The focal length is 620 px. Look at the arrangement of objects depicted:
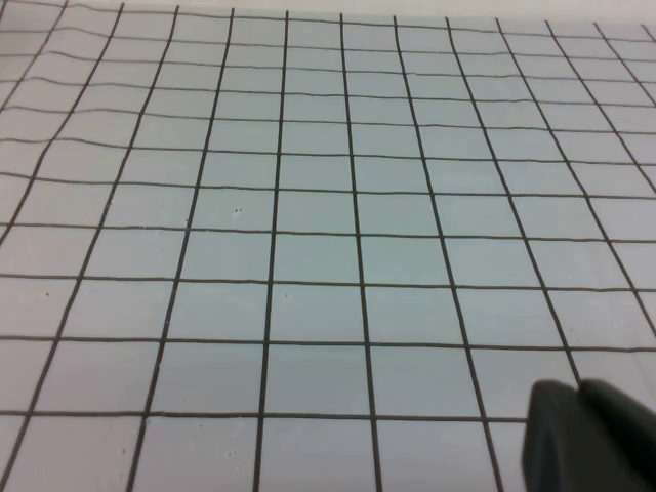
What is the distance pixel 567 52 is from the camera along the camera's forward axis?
57.5 centimetres

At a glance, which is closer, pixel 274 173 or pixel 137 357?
pixel 137 357

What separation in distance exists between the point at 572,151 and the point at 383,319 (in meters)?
0.229

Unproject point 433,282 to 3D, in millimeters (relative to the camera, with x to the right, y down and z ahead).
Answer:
(60, 13, 350)

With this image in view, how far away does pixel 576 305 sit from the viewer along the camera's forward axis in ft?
1.139

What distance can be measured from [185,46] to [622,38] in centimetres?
41.6

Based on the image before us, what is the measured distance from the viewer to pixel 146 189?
0.391 metres

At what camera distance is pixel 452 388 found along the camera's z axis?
30.0 centimetres

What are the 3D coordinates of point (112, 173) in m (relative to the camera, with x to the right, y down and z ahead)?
(-0.136, -0.055, 0.399)

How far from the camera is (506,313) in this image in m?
0.338

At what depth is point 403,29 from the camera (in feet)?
1.912

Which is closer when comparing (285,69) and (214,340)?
(214,340)

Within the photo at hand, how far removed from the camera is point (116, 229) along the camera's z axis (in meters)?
0.362

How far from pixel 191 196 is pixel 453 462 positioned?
223 mm

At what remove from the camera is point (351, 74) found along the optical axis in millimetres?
517

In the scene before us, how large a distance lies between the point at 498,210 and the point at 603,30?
0.332m

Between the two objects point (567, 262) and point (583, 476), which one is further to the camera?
point (567, 262)

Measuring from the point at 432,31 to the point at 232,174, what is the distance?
0.286 meters

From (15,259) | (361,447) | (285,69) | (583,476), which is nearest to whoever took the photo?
(583,476)

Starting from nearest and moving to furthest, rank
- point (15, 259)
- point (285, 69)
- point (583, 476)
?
point (583, 476)
point (15, 259)
point (285, 69)

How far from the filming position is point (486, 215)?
39.8 centimetres

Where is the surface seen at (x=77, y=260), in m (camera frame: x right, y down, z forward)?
(-0.136, 0.001, 0.342)

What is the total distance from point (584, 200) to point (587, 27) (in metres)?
0.289
